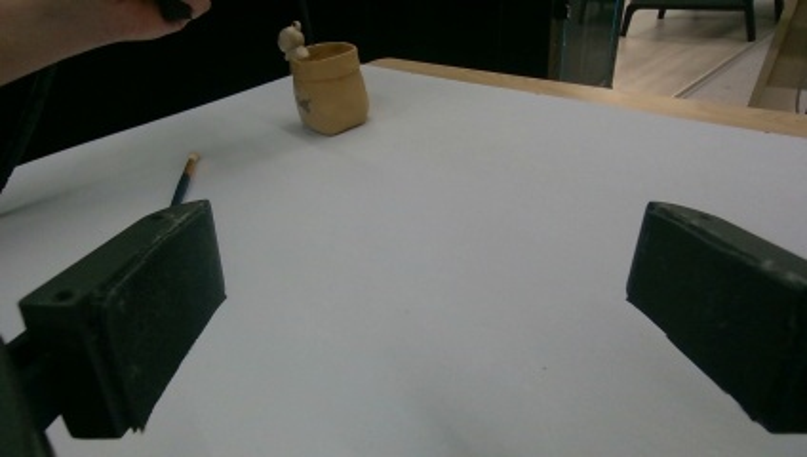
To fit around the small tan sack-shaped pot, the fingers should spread seven centimetres.
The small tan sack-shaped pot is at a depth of forty centimetres.
